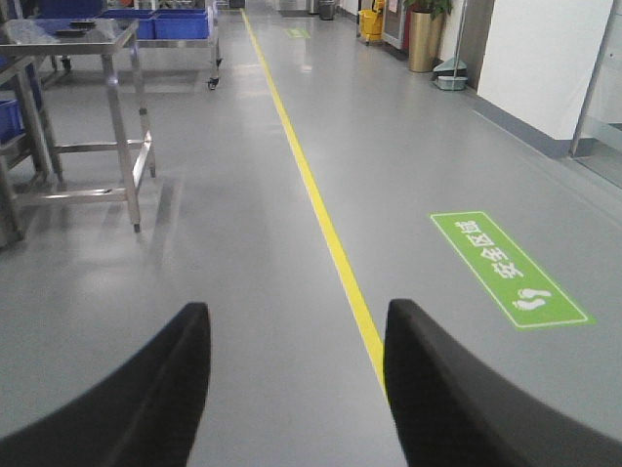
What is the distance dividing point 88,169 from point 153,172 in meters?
0.38

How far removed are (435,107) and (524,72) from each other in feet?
2.49

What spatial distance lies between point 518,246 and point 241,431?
1381 mm

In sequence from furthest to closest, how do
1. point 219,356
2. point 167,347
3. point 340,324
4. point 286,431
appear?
point 340,324 > point 219,356 > point 286,431 > point 167,347

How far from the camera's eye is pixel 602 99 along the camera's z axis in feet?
8.56

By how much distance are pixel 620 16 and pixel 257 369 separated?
2.50 metres

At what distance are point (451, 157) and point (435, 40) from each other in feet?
7.30

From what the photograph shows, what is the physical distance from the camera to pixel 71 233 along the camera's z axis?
2049mm

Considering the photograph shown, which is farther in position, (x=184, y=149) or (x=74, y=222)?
(x=184, y=149)

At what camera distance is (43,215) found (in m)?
2.17

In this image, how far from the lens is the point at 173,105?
3.61 m

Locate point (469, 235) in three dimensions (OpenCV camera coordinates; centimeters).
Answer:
(68.0, 1.0, 210.0)

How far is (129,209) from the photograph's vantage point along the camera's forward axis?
2017 millimetres

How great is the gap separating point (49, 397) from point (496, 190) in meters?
2.14

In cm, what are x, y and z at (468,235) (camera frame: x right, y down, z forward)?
(67.6, 1.0, 210.0)

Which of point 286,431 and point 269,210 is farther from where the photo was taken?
point 269,210

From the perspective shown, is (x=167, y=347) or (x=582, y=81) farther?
(x=582, y=81)

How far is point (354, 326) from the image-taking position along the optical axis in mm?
1592

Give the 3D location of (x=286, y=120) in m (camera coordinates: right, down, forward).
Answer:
(-0.172, -0.797, 3.371)

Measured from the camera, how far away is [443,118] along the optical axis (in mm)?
3479

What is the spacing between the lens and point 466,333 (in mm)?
1584

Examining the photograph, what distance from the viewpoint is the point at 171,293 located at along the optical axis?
1714 millimetres

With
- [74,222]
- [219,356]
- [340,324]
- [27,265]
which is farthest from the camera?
[74,222]
